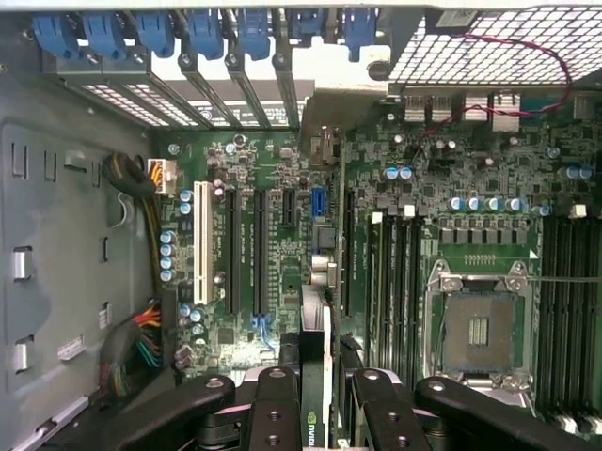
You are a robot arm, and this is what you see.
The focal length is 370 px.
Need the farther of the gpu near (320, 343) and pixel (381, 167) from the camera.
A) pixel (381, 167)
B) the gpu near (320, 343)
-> A
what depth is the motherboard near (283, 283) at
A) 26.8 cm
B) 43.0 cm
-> A
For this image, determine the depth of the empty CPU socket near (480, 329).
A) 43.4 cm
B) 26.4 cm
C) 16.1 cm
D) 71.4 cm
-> B
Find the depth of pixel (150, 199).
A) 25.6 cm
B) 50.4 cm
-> A
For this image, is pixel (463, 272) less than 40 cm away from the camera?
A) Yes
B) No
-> A
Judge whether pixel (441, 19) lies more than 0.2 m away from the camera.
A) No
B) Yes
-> A
